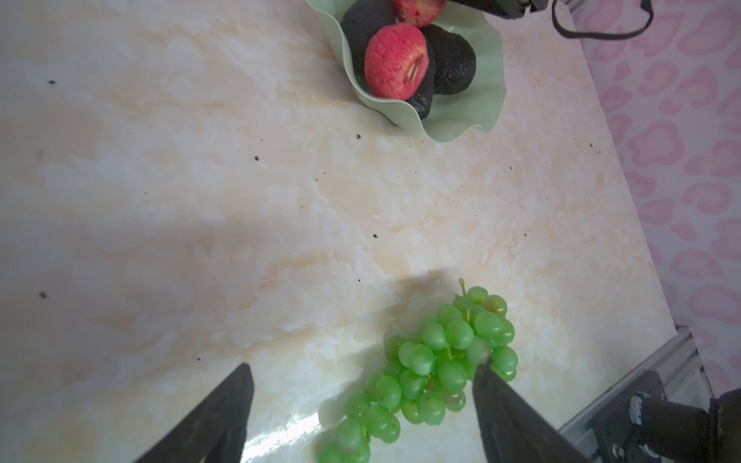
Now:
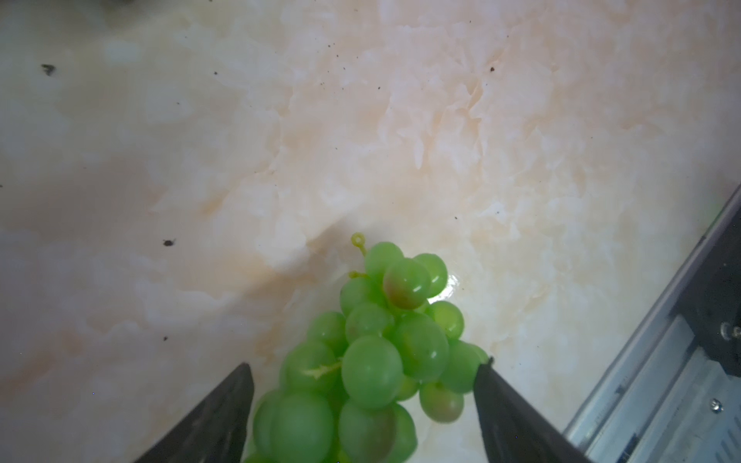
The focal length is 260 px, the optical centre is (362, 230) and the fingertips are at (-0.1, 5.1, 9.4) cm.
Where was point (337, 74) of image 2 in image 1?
[461, 199]
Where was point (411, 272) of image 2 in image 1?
[499, 301]
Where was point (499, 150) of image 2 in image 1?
[520, 276]
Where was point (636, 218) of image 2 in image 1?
[577, 354]
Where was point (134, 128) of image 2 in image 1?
[378, 178]
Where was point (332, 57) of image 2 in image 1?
[461, 191]
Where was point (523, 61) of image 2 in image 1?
[539, 238]
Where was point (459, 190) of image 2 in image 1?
[498, 285]
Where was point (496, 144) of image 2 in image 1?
[519, 273]
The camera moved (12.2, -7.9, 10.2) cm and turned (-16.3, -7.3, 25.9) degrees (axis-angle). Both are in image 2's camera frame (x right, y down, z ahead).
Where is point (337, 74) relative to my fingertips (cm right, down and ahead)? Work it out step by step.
Same point in image 1: (461, 199)
Lens distortion: small
Without the rotation = (461, 199) rotated by (16.3, 7.3, -25.9) degrees = (467, 60)
Parallax in x = 467 - 337 = 130 px
Pixels from centre = 467 - 362 = 105 px
Depth = (focal length × move right - pixels from centre × move ahead) / parallax = (260 × 12.2 - 105 × 10.2) / 130 = (3172 - 1071) / 130 = 2101 / 130 = 16.2 cm
Right of the camera ≈ -1.6 cm
Down from the camera ≈ -9.1 cm
Offset = (right, down, depth) - fingertips = (-1.6, -9.1, 16.2) - (-0.1, 5.1, 9.4) = (-1.5, -14.2, 6.8) cm
Between the fingers? no
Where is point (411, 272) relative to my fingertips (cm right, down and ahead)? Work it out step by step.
Same point in image 1: (499, 301)
Lens distortion: small
Without the rotation = (499, 301) rotated by (16.3, 7.3, -25.9) degrees = (546, 151)
Parallax in x = 546 - 411 = 135 px
Pixels from centre = 546 - 362 = 184 px
Depth = (focal length × move right - pixels from centre × move ahead) / parallax = (260 × 12.2 - 184 × 10.2) / 135 = (3172 - 1876.8) / 135 = 1295.2 / 135 = 9.6 cm
Right of the camera = (x - centre x) × depth / focal length = (411 - 362) × 9.6 / 260 = 1.8 cm
Down from the camera = (y - centre y) × depth / focal length = (272 - 230) × 9.6 / 260 = 1.6 cm
Offset = (right, down, depth) - fingertips = (1.8, 1.6, 9.6) - (-0.1, 5.1, 9.4) = (1.9, -3.5, 0.2) cm
Between the fingers? no
